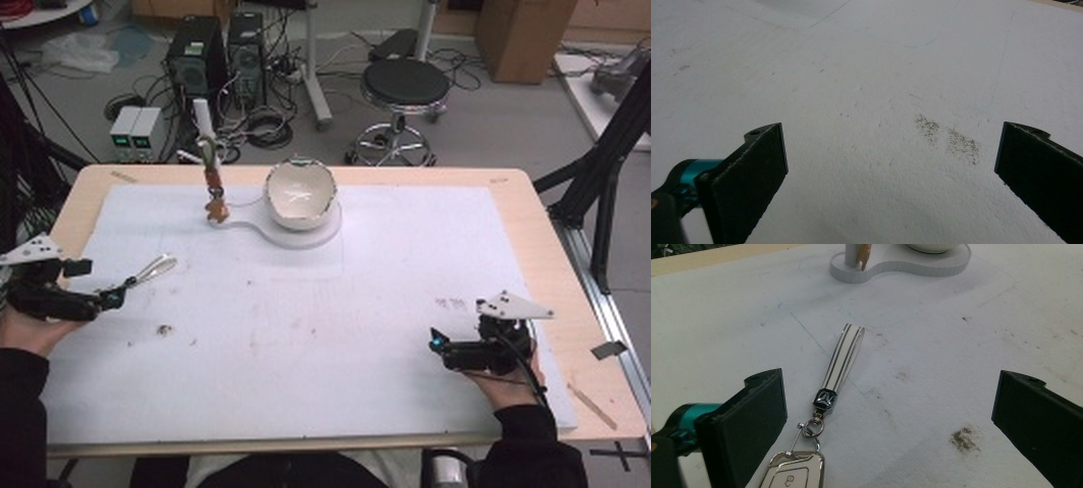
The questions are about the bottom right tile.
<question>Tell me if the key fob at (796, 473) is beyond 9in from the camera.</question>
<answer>No.</answer>
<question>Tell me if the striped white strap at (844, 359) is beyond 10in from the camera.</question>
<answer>No.</answer>
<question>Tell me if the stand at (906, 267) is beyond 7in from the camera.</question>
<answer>Yes.</answer>
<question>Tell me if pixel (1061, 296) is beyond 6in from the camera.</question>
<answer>Yes.</answer>
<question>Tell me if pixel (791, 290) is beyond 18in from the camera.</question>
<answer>No.</answer>
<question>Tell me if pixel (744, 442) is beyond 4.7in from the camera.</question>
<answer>No.</answer>
